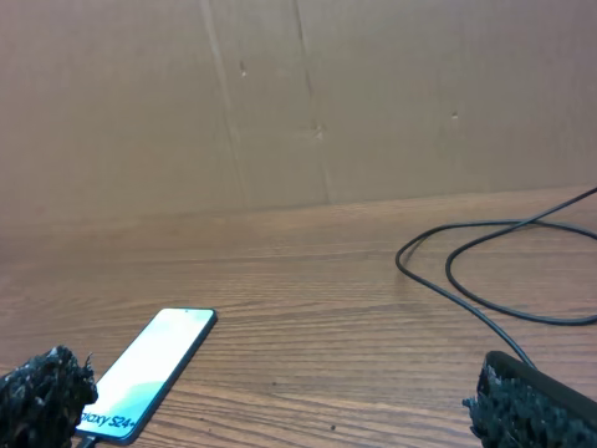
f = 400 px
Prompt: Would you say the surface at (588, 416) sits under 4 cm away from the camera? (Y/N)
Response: N

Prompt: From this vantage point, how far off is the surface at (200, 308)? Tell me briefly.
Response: 45.7 cm.

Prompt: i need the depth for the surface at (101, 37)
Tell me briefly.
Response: Its depth is about 64.3 cm.

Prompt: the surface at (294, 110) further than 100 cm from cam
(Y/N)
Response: N

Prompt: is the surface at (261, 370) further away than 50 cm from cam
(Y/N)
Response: N

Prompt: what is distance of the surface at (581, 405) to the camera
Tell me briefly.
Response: 6.8 cm or so.

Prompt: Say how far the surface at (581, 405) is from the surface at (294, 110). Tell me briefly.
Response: They're about 57.9 cm apart.

